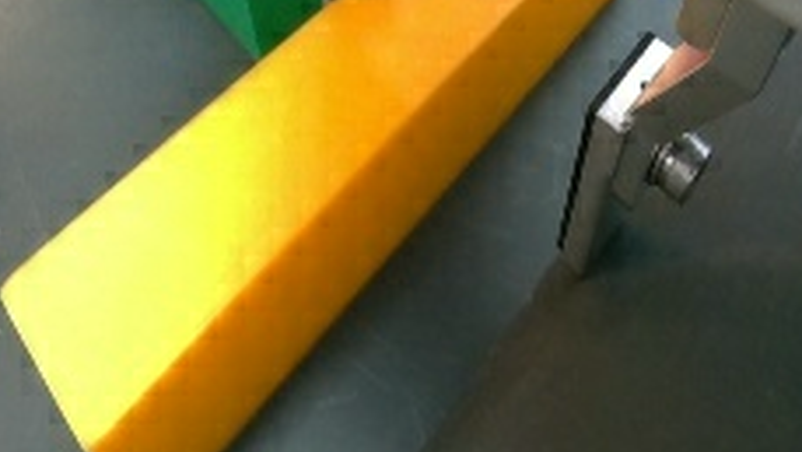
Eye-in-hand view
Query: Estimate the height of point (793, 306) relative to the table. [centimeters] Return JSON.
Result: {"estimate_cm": 5.7}
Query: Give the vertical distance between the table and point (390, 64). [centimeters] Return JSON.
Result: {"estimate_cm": 3.6}
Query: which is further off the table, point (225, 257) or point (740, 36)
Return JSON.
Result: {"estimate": "point (740, 36)"}
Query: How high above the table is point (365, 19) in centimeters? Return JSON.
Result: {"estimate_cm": 3.7}
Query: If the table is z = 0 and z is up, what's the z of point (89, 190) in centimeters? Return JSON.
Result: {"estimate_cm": 0.0}
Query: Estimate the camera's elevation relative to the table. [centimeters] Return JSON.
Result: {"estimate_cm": 13.4}
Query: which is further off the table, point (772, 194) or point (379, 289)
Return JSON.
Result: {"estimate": "point (772, 194)"}
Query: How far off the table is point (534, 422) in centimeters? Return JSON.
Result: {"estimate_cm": 2.9}
